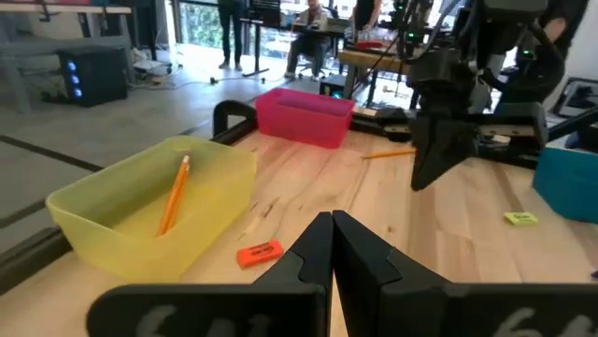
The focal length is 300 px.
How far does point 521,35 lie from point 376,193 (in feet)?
0.841

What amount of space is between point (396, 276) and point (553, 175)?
55.9cm

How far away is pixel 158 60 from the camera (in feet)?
12.955

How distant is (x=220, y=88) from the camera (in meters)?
3.757

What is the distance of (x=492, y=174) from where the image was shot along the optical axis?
0.557m

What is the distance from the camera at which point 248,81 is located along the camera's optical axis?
4104 mm

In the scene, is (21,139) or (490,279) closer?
(490,279)

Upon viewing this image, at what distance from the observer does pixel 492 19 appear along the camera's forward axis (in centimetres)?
30.0

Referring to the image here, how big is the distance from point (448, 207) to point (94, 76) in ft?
10.898

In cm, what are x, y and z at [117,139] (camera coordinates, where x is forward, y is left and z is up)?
(234.7, 144.5, 25.3)

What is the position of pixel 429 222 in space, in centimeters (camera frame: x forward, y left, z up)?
(40.8, -17.2, -6.9)

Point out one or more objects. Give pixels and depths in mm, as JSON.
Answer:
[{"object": "orange pencil", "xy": [173, 196], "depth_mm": 358}]

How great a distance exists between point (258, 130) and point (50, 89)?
3.397 metres

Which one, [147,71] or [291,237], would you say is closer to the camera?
[291,237]

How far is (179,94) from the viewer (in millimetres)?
3428

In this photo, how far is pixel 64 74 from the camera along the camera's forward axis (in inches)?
107.26

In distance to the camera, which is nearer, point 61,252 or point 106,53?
point 61,252

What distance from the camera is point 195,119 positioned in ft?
9.306
